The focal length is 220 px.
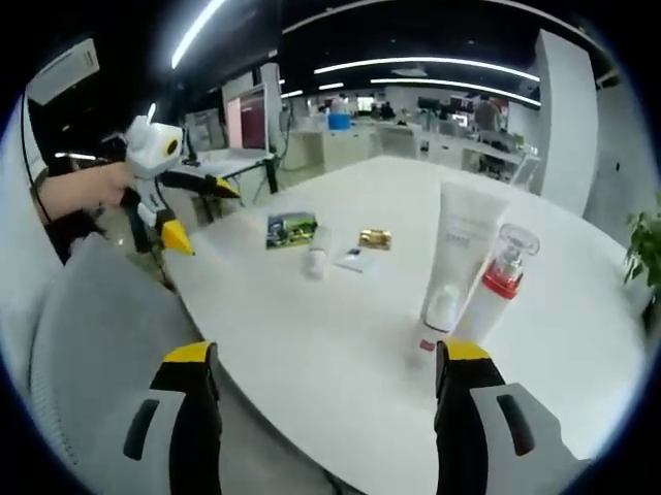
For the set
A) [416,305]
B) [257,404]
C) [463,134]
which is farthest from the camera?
[463,134]

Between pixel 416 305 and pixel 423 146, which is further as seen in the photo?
pixel 423 146

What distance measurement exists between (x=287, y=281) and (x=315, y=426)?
0.233m

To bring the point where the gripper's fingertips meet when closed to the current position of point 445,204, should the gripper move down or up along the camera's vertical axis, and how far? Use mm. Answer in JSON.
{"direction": "up", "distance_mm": 93}

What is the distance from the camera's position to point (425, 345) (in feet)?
0.599

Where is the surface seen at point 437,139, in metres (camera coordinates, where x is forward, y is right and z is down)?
(2.001, 1.237, -1.225)

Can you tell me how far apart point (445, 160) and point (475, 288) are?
92.76 inches

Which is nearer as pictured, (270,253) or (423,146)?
(270,253)

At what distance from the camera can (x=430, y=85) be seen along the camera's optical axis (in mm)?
3544

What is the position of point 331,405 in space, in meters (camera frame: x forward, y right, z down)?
(0.186, 0.004, 0.165)

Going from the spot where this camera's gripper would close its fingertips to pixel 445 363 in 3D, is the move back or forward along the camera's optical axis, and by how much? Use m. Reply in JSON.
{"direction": "back", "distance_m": 0.053}

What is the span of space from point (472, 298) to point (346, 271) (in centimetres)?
22.4

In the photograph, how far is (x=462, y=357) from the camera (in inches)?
2.91

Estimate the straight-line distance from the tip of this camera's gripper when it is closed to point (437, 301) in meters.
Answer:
0.085

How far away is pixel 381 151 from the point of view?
2005mm

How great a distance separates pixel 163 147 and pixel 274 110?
4701 millimetres

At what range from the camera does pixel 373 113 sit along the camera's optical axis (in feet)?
14.833

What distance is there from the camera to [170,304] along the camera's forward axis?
312mm

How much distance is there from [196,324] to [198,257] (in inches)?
7.91

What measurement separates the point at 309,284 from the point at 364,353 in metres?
0.147

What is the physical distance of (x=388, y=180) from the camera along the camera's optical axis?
750mm

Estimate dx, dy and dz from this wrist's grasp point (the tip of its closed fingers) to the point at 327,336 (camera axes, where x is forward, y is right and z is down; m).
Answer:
(0.136, -0.010, 0.057)

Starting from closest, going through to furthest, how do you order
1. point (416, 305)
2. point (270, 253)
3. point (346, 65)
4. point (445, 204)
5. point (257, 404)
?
1. point (445, 204)
2. point (257, 404)
3. point (416, 305)
4. point (270, 253)
5. point (346, 65)

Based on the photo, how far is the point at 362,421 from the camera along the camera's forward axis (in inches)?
6.63

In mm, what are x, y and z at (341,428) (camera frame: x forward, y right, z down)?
(163, 14, 180)

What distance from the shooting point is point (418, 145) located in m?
1.703

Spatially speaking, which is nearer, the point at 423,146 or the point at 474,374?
the point at 474,374
